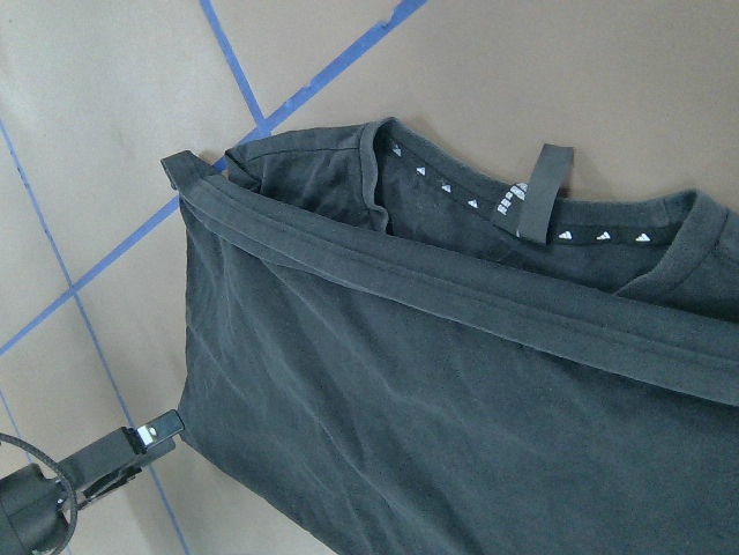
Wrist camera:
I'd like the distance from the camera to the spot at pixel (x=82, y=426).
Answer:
In this image, the depth of the spot at pixel (x=82, y=426) is roughly 73.8 cm.
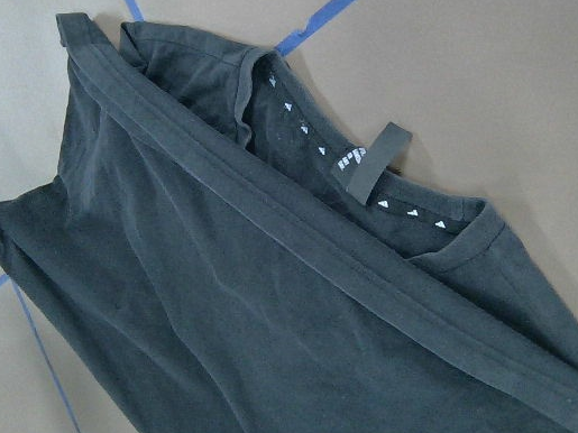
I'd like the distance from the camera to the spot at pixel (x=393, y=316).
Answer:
In this image, the depth of the spot at pixel (x=393, y=316) is roughly 31.7 cm.
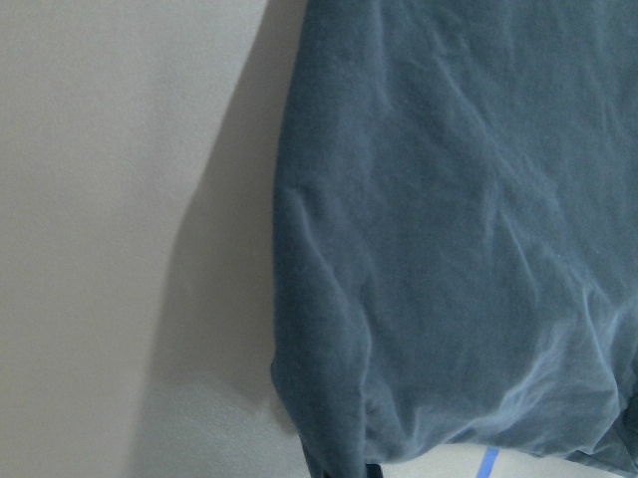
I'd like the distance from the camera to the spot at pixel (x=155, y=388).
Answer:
In this image, the depth of the spot at pixel (x=155, y=388) is roughly 15.1 cm.
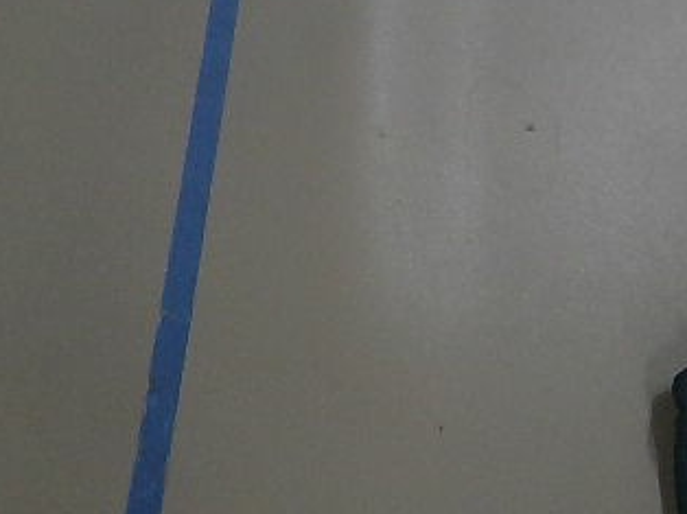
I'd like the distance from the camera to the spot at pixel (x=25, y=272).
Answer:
In this image, the depth of the spot at pixel (x=25, y=272) is roughly 33.7 cm.
